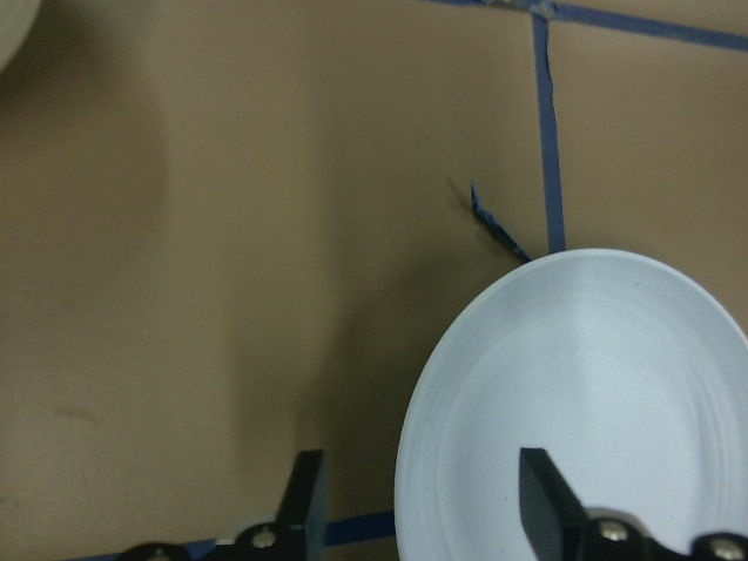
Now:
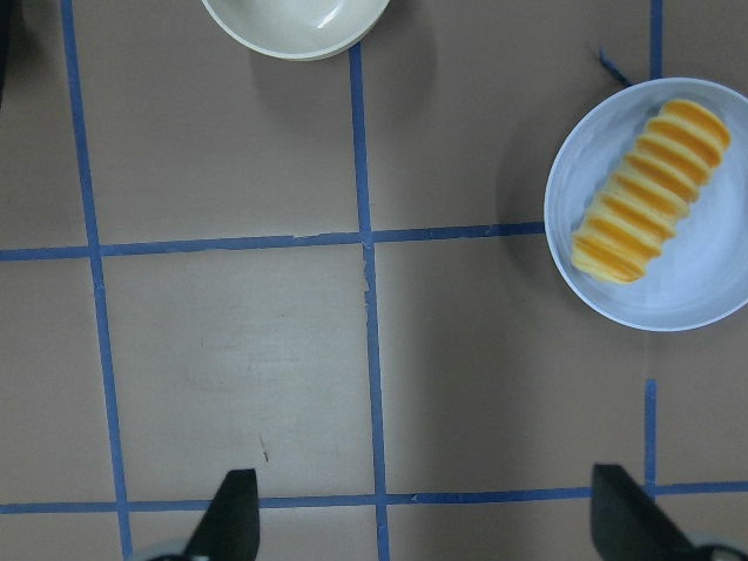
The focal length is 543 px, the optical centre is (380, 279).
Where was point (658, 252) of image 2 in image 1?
out of view
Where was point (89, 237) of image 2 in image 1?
out of view
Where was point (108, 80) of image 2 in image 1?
out of view
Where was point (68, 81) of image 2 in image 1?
out of view
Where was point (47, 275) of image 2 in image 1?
out of view
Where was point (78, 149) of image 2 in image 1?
out of view
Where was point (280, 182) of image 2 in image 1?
out of view
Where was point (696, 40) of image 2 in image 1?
[605, 191]
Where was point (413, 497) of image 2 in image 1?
out of view
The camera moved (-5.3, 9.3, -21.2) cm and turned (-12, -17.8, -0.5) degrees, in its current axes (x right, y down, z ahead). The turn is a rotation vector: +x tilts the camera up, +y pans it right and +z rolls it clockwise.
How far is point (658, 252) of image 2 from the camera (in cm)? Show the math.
Same point in image 1: out of view, so can't triangulate
Depth ≈ 42.1 cm
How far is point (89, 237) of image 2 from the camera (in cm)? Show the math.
Same point in image 1: out of view, so can't triangulate
Depth ≈ 48.0 cm
